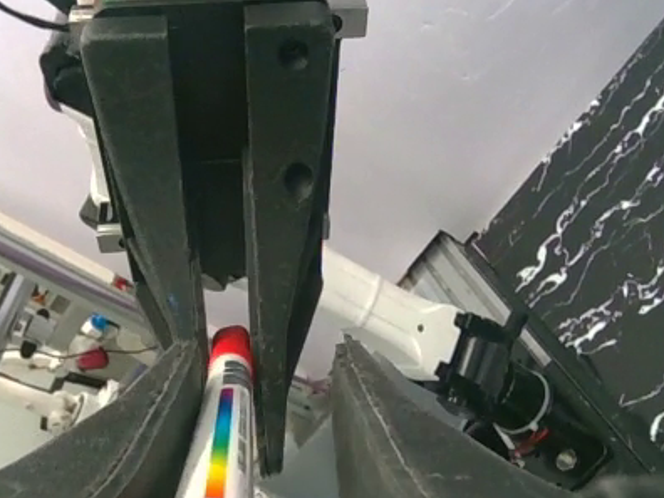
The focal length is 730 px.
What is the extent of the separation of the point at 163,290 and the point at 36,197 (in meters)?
0.698

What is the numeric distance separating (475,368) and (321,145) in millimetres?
480

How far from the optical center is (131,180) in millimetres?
188

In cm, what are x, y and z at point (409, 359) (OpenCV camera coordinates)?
(6.3, 9.2, 61.4)

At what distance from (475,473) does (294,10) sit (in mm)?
135

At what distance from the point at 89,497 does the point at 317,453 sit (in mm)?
936

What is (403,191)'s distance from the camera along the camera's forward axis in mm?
947

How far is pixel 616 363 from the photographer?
2.222 ft

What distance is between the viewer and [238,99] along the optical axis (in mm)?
199

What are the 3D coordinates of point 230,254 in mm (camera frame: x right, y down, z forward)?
(-34, 2, 235)

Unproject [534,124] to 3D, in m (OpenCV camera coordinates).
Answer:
(0.249, -0.155, 0.930)

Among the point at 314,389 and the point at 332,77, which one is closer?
the point at 332,77

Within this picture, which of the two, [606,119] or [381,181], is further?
[381,181]

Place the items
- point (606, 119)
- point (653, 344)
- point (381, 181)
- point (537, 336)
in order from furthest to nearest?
point (381, 181) > point (606, 119) > point (537, 336) > point (653, 344)

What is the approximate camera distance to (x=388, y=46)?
0.854 m

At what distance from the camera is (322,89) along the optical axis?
187 millimetres

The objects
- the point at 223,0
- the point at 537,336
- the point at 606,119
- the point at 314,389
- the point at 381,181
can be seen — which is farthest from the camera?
the point at 314,389

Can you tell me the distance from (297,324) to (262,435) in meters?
0.031

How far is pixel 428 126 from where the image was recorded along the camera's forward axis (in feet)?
2.987

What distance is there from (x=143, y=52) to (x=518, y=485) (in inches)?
5.48

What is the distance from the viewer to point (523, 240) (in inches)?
33.78

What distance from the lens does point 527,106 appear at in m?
0.926

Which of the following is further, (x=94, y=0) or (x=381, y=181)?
(x=381, y=181)
